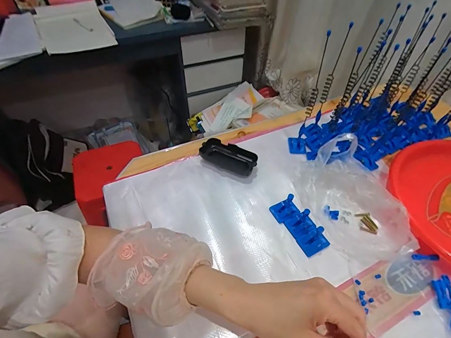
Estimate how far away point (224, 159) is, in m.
0.491
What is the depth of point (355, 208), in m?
0.375
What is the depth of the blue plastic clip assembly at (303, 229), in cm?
41.5
